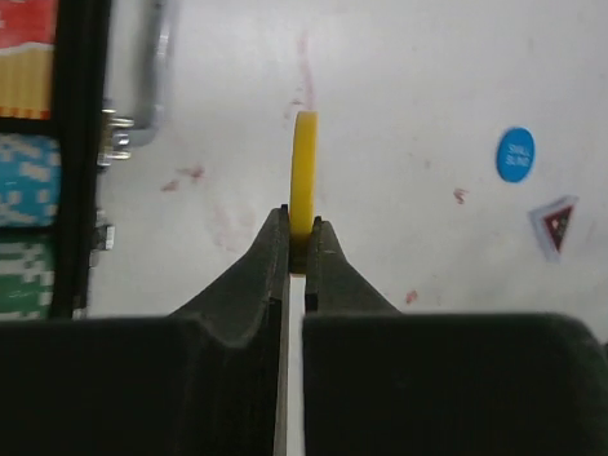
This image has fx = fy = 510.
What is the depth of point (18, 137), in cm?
20.7
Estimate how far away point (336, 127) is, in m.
0.339
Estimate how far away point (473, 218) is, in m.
0.436
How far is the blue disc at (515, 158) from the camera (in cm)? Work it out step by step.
True size ~ 5.1 cm
Endpoints: (515, 127), (515, 182)
Apparent size = 182 - 127 = 55 px
Distance = focal length * true size / apparent size = 510 * 5.1 / 55 = 47.3 cm
